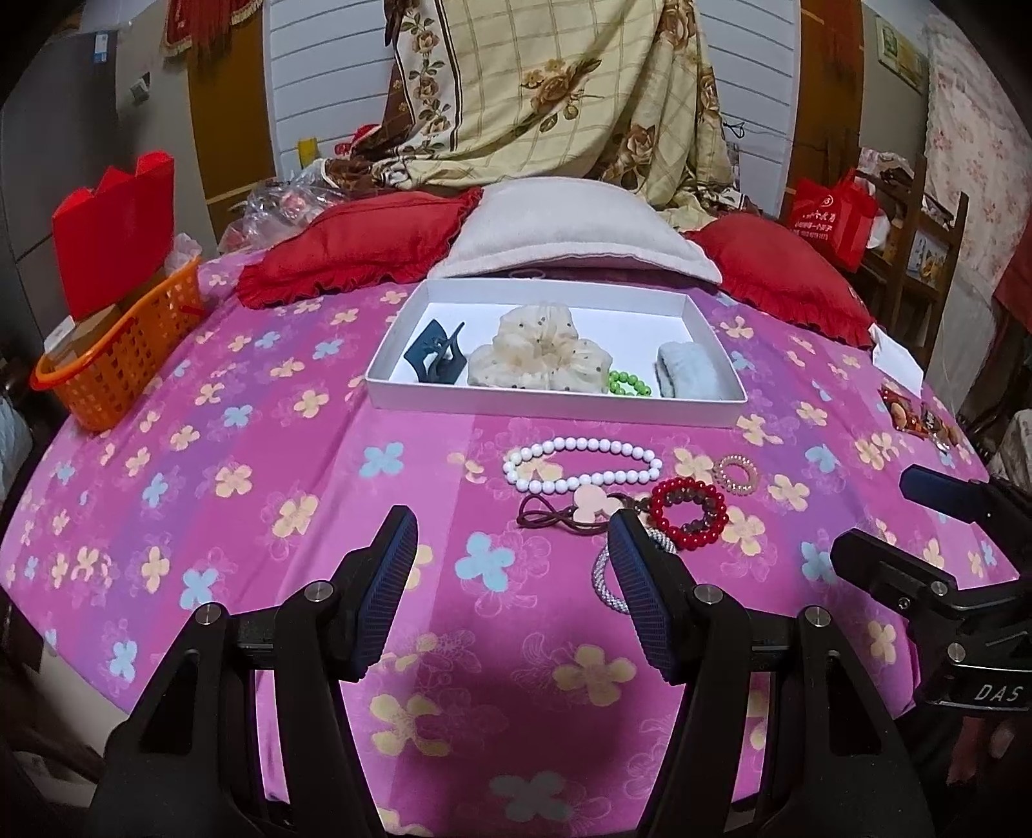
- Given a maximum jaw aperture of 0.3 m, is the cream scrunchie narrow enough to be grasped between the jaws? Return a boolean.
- True
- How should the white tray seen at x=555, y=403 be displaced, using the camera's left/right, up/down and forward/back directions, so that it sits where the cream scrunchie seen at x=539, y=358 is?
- Left: 0.011 m, then up: 0.042 m, then forward: 0.028 m.
